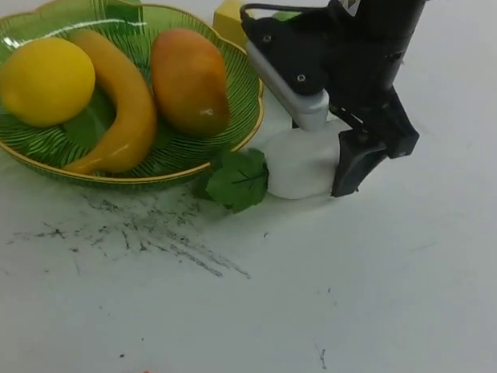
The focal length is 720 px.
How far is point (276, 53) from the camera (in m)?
0.480
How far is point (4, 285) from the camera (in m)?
0.491
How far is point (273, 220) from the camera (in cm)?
56.4
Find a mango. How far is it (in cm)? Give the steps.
Pixel: (189, 70)
Edge pixels: (184, 28), (194, 136)
Size in the image = sqrt((194 - 184)**2 + (136 - 28)**2) = 108 px
True size ~ 9.3 cm
Distance from the camera = focal length * true size / size in the image = 720 * 9.3 / 108 = 62.0 cm
